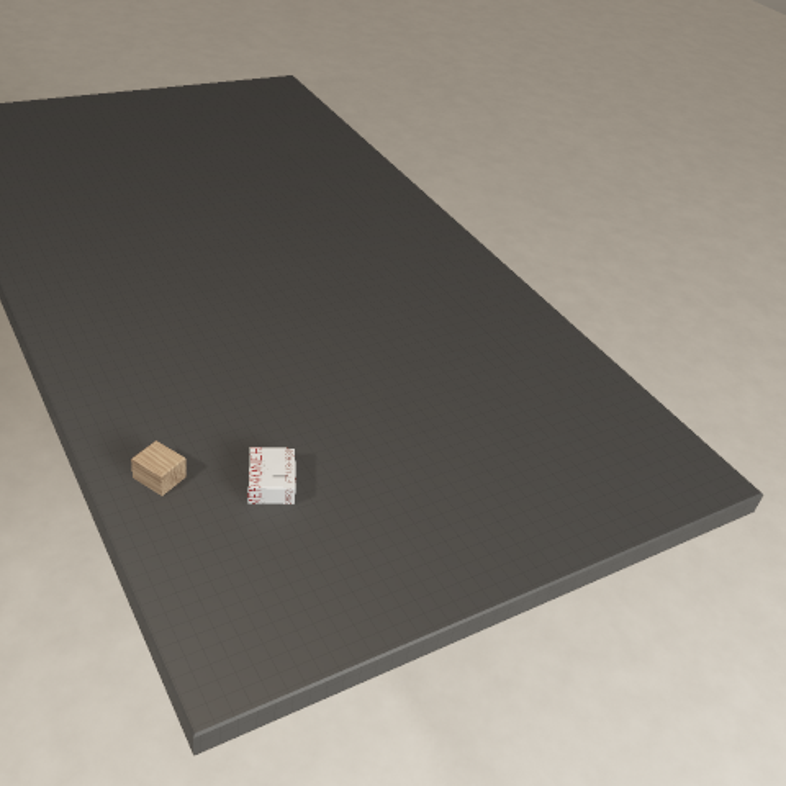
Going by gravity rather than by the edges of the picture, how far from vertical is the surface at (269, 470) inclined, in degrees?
90 deg.
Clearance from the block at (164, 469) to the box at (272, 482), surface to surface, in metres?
0.06 m.
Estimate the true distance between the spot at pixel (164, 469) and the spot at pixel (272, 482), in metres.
0.10 m.
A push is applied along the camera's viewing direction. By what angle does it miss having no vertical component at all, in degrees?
40 deg.
